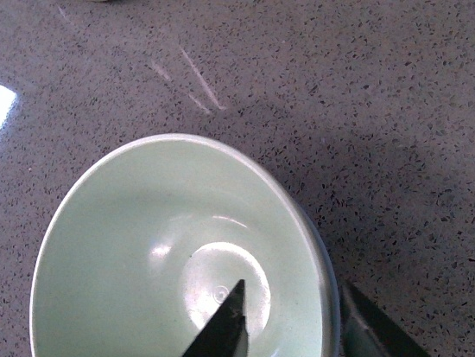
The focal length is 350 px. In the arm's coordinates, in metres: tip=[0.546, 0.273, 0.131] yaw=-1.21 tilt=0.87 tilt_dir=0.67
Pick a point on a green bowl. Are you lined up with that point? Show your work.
Green bowl: at (175, 216)
Spot straight below the gripper: (327, 300)
Gap right in the picture ≈ -0.069 m
Gap up in the picture ≈ 0.039 m
Picture right, in the arm's axes = (cos(yaw), sin(yaw)) = (cos(-1.21), sin(-1.21)) = (0.353, -0.936)
Picture up, in the arm's axes = (-sin(yaw), cos(yaw)) = (0.936, 0.353)
Move = gap right · picture right + gap up · picture up = -0.069 · (0.353, -0.936) + 0.039 · (0.936, 0.353) = (0.012, 0.078) m
New position = tip + move = (0.546, 0.273) + (0.012, 0.078) = (0.558, 0.351) m
Distance to move = √(0.012² + 0.078²) = 0.079 m
Lined up (within 0.02 m)? 0.079 ≥ 0.02, so no
